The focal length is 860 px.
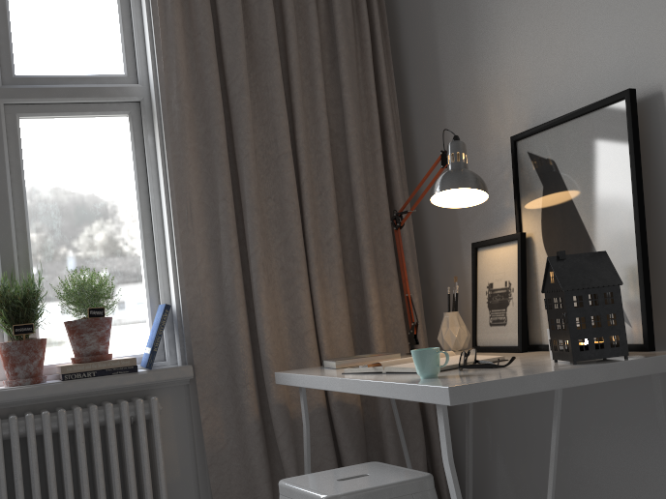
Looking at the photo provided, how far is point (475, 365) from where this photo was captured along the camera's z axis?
1981mm

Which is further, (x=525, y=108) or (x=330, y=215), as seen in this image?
(x=330, y=215)

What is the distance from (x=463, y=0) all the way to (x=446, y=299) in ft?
3.27

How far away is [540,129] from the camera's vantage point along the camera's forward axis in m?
2.37

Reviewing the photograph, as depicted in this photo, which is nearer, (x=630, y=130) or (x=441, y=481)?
(x=630, y=130)

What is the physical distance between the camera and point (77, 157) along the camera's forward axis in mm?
2919

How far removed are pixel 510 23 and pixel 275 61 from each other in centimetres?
82

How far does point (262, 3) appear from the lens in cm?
297

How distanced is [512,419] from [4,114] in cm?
191

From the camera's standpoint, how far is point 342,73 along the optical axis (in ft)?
9.94

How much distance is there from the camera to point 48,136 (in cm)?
289

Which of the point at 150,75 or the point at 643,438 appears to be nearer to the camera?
the point at 643,438

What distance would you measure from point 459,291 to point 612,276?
1.06 metres

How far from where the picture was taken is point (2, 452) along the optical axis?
2.50 m

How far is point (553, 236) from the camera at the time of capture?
7.64 feet

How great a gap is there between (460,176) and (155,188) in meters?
1.11

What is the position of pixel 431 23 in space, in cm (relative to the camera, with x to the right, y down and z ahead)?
(33, -77, 297)

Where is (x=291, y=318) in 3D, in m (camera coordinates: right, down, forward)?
(-0.14, 0.23, 2.88)

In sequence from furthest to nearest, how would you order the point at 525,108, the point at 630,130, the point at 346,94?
the point at 346,94 → the point at 525,108 → the point at 630,130

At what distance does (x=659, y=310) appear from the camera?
6.84ft

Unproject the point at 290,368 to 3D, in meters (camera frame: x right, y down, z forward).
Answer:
(-0.14, 0.40, 2.86)

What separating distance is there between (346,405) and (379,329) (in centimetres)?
28

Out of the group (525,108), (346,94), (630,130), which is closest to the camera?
(630,130)
